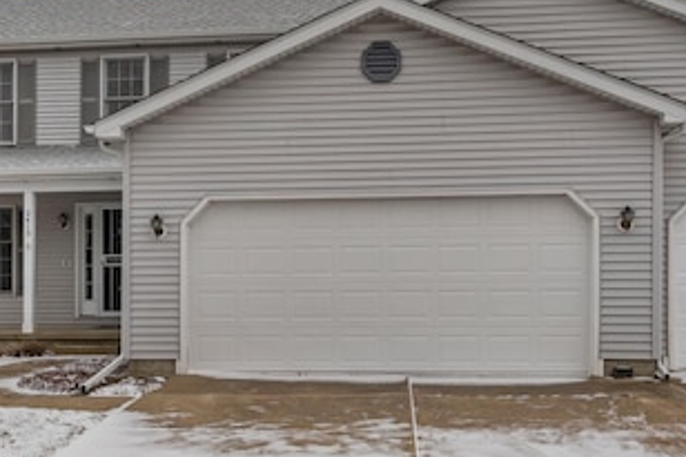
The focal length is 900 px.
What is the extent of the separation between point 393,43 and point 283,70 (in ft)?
4.52

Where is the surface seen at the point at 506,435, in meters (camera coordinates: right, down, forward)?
(1.40, 1.79, 8.06)

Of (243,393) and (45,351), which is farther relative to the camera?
(45,351)

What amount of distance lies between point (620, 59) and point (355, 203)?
4180 mm

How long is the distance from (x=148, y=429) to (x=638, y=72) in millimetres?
7898

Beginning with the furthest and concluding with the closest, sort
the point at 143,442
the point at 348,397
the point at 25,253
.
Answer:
the point at 25,253
the point at 348,397
the point at 143,442

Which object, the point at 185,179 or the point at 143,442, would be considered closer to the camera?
the point at 143,442

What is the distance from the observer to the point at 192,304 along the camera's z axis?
11.2 metres

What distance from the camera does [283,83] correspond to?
11052 millimetres

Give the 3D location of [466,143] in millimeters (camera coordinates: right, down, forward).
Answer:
(1485, -1035, 11009)

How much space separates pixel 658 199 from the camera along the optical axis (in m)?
11.0

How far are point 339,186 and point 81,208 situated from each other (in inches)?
222

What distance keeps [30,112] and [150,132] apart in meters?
5.05

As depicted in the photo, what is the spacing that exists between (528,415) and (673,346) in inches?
133

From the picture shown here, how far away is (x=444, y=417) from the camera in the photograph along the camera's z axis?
8873 mm

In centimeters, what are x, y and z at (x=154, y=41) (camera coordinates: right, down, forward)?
(-317, -315, 1481)

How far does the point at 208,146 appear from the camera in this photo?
36.6 feet

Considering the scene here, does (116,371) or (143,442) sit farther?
(116,371)

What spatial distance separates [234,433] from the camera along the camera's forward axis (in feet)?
26.9

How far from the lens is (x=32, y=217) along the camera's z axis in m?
13.4

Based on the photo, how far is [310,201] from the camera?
11140 millimetres

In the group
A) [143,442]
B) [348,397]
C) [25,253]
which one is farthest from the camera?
[25,253]

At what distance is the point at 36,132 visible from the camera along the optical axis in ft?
49.7
